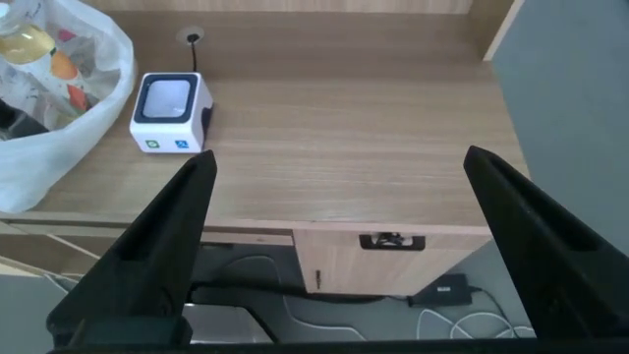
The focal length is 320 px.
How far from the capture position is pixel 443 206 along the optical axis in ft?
1.52

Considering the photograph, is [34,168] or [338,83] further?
[338,83]

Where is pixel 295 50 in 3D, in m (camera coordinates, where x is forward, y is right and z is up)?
(0.624, -0.036, 0.242)

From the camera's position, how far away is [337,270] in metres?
0.74

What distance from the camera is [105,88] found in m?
0.57

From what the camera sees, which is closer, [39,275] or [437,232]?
[437,232]

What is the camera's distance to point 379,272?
0.75 metres

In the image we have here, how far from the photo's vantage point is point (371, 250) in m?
0.60

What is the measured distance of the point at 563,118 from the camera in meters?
1.45

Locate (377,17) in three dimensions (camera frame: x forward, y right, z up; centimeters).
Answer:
(67.6, 13.5, 33.4)

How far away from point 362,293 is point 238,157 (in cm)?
67.1

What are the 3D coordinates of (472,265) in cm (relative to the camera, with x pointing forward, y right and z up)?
(113.4, 56.1, -31.9)

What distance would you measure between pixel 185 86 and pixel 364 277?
0.59 m

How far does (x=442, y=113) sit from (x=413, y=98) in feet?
0.18

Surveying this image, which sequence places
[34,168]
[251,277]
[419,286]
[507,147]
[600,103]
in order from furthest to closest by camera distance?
[600,103] > [251,277] > [419,286] > [507,147] > [34,168]

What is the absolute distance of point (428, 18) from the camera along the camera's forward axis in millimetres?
675

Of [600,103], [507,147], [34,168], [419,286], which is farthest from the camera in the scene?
[600,103]

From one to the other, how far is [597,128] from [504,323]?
1.02m

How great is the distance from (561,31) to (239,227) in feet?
6.97

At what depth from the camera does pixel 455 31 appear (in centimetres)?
65.1

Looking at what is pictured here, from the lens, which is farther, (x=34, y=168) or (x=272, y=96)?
(x=272, y=96)

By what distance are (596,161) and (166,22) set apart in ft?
5.42

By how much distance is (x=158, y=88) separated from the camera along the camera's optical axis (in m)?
0.49
